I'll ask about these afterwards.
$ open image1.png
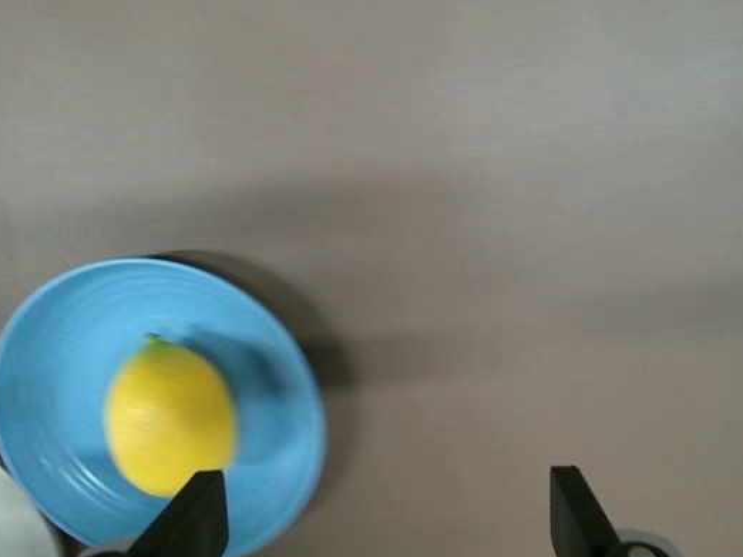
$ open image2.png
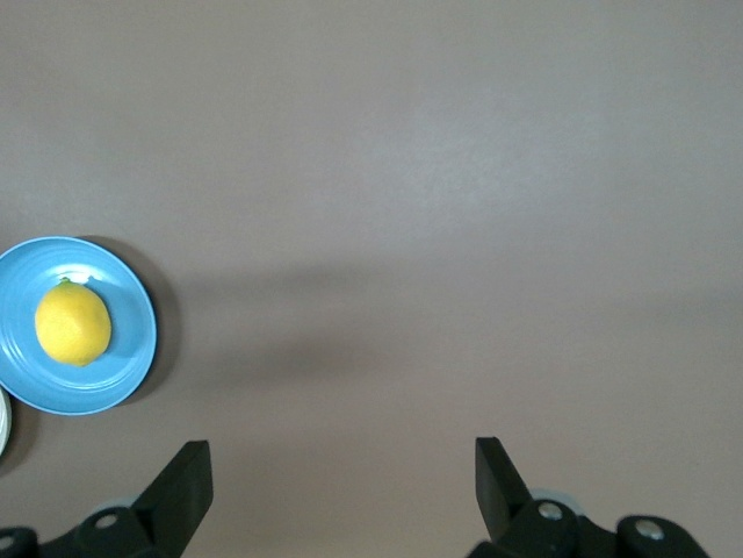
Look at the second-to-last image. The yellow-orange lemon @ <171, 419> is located 17.5 cm from the end effector's fingertips.
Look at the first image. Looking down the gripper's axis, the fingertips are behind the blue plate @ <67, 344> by 17.0 cm.
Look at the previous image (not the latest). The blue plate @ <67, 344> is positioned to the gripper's left.
